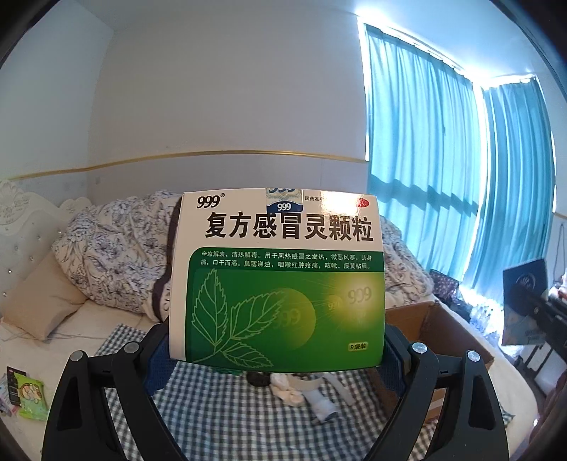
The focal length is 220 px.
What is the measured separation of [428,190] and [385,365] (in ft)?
6.267

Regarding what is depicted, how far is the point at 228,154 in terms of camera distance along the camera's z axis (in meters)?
1.237

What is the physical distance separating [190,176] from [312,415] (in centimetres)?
133.7

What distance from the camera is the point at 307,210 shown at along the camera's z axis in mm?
91

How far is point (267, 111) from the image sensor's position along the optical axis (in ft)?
3.879

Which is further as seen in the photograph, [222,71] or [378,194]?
[378,194]

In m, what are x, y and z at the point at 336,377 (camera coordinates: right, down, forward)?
(0.154, 0.335, 0.458)

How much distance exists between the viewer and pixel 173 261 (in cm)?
8.7

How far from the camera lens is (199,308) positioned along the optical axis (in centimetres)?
8.2

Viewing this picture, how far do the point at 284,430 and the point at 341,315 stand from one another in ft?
1.377

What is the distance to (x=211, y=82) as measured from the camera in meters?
1.091

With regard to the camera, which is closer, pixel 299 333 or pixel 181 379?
pixel 299 333

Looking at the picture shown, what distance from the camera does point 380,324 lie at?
0.077 metres

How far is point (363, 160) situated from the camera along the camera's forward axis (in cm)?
130.7

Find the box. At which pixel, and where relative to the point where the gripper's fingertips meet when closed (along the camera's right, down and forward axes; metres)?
[280,284], offset (0.002, -0.019, -0.047)

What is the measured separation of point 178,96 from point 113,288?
4.063 feet

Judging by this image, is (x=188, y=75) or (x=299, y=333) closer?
(x=299, y=333)

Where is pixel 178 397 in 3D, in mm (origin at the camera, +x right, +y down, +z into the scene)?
(-222, 356, 375)
